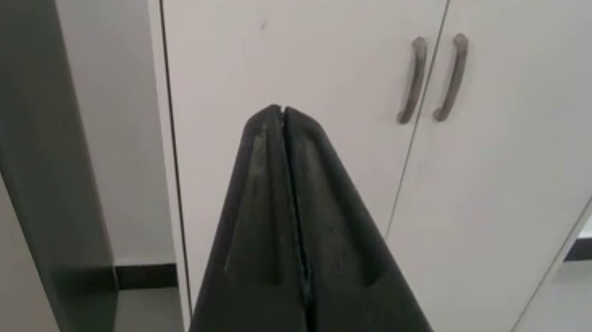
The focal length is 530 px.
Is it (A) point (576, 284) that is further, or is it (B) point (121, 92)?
(A) point (576, 284)

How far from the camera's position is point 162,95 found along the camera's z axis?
48.6cm

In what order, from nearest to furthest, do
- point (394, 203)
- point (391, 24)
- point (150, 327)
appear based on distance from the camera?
point (391, 24) → point (394, 203) → point (150, 327)

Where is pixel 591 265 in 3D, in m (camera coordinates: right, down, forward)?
(0.630, 0.213, 1.228)

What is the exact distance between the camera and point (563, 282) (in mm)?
1184

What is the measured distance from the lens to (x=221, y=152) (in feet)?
1.789

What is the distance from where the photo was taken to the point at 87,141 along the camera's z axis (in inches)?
33.08

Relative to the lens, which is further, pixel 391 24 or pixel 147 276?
pixel 147 276

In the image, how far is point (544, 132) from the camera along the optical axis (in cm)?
59.9

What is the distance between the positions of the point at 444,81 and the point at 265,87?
176 millimetres

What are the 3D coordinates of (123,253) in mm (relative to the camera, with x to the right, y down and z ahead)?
(-347, 176, 1036)

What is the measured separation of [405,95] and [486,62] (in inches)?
3.16

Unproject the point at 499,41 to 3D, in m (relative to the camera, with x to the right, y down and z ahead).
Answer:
(0.186, -0.117, 0.513)

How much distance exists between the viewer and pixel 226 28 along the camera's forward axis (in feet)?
1.494

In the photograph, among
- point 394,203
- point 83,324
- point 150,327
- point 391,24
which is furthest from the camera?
point 150,327

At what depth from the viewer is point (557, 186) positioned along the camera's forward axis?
2.158 feet

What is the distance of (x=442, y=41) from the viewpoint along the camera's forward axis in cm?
50.4

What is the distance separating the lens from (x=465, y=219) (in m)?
0.677

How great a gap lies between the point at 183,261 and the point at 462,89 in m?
0.374

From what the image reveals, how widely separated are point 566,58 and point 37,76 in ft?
1.873

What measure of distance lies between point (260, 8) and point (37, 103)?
32.2cm

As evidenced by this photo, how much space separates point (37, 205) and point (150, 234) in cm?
42.8

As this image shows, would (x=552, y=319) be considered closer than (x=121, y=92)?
No
